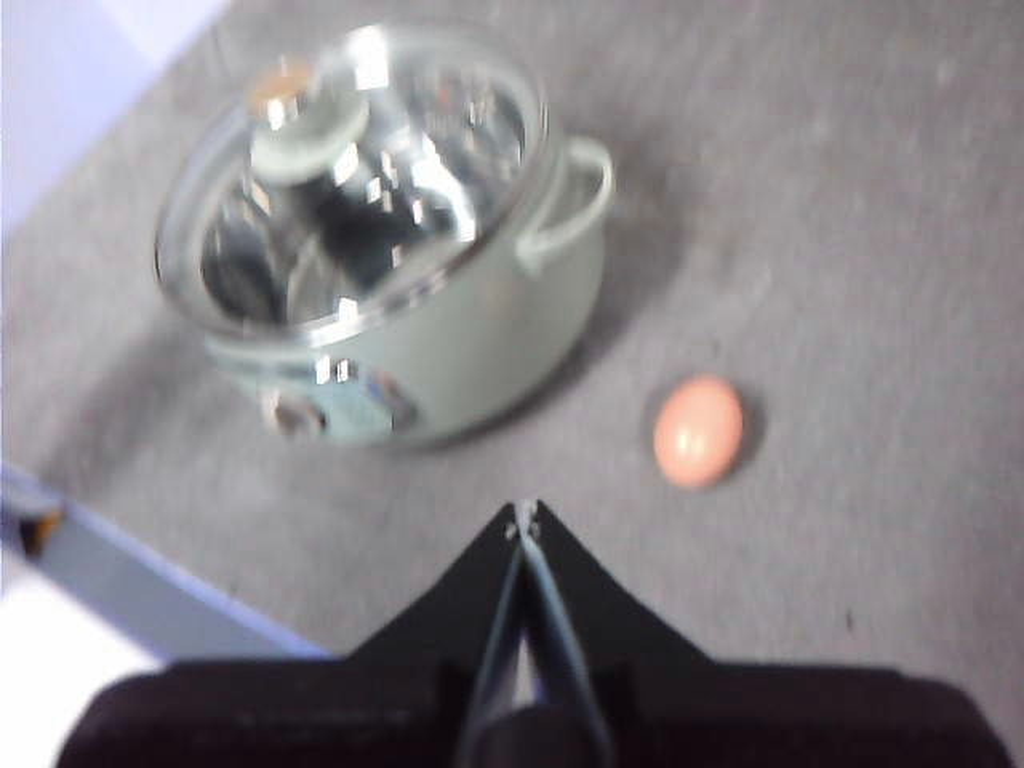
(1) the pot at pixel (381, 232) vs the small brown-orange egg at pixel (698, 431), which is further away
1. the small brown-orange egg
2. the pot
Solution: 2.
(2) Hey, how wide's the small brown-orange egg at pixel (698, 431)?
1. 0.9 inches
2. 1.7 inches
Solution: 2.
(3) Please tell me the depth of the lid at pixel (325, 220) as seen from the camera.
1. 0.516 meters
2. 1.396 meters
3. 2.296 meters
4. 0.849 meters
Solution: 1.
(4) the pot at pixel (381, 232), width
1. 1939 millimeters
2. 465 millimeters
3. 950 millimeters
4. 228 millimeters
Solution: 4.
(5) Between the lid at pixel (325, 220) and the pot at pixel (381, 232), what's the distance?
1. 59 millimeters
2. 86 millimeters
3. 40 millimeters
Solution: 3.
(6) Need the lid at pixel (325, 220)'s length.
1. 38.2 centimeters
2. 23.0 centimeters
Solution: 2.
